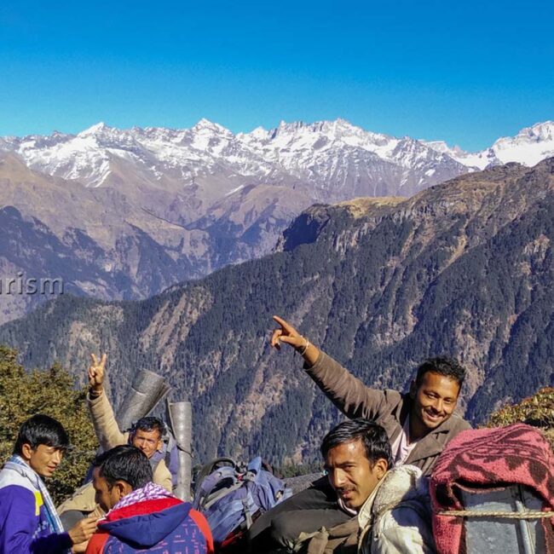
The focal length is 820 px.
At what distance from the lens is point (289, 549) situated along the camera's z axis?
215 inches

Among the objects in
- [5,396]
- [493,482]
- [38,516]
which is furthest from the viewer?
[5,396]

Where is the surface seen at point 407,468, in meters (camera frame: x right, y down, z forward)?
(0.83, 1.21, 5.17)

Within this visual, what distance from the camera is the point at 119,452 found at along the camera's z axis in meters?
6.28

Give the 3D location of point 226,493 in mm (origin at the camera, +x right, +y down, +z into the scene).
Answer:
(-504, 2149, 8117)

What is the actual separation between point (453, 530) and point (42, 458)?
4.05 m

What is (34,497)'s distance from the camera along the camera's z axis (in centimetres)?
681

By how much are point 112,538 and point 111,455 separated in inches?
34.9

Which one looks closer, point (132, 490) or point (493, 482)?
point (493, 482)

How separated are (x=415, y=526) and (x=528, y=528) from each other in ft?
2.22

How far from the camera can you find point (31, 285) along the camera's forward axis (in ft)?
197

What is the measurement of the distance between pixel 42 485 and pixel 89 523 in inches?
25.0

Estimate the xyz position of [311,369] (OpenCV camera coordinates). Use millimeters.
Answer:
(297, 795, 7020)

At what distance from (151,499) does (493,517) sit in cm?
255

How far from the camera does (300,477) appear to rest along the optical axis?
852 inches

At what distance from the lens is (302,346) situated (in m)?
7.00

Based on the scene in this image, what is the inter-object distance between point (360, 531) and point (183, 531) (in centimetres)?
133

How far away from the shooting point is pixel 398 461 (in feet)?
20.7

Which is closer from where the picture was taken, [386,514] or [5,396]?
[386,514]

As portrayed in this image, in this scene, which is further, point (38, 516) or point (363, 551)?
point (38, 516)

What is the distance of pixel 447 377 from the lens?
6348 mm

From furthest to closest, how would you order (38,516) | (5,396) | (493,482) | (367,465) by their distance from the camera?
(5,396) > (38,516) > (367,465) > (493,482)

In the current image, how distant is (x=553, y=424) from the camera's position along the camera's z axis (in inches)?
408
